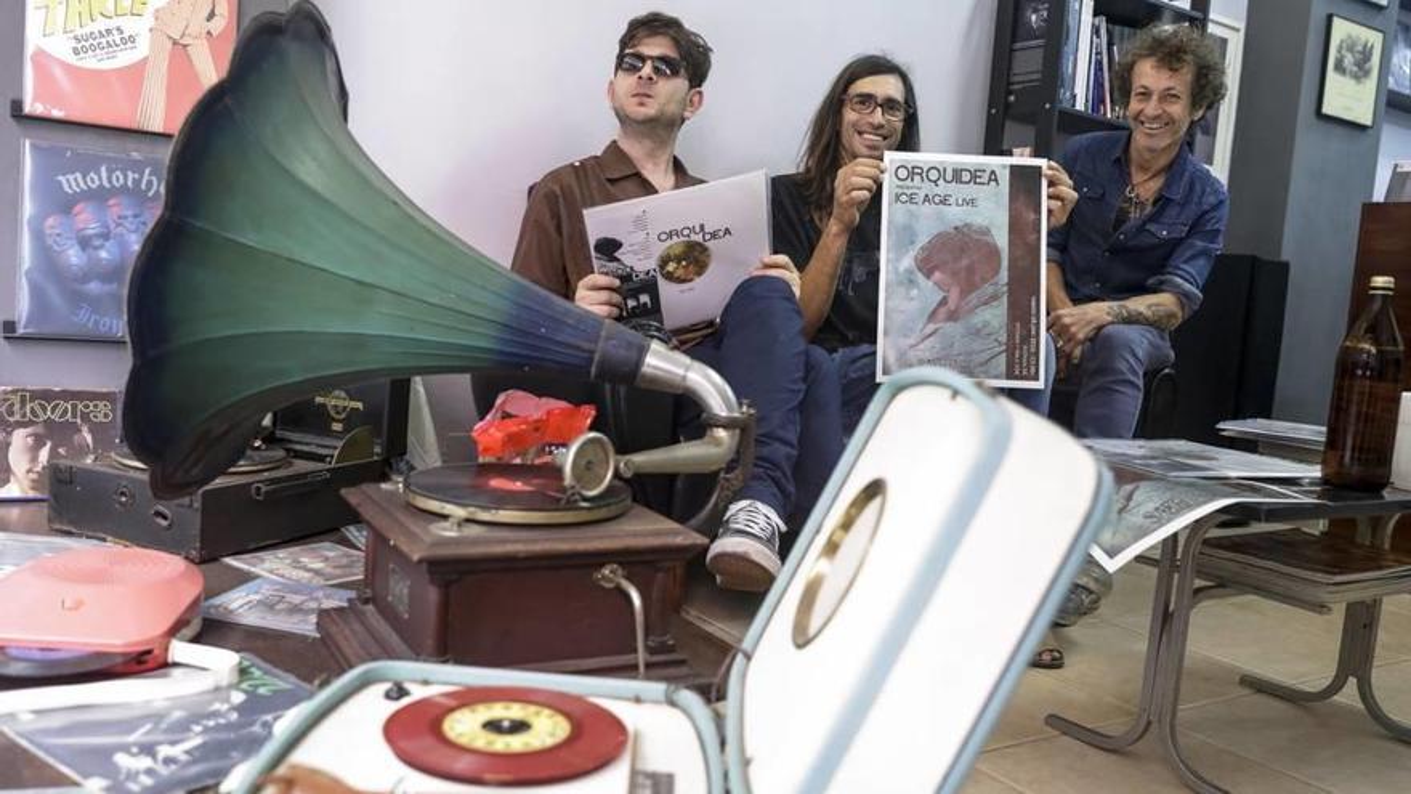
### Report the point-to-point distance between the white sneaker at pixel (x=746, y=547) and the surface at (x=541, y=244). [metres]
0.71 m

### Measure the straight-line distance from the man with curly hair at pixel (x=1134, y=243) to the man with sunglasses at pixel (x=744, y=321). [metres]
1.07 m

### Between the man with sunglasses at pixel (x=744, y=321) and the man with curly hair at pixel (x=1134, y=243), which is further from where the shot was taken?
The man with curly hair

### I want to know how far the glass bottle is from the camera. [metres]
2.13 m

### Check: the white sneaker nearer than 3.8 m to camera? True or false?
True

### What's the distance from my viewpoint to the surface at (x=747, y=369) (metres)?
2.39 m

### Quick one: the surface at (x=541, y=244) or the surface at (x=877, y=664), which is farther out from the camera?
The surface at (x=541, y=244)

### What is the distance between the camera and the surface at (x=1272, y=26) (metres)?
4.20 m

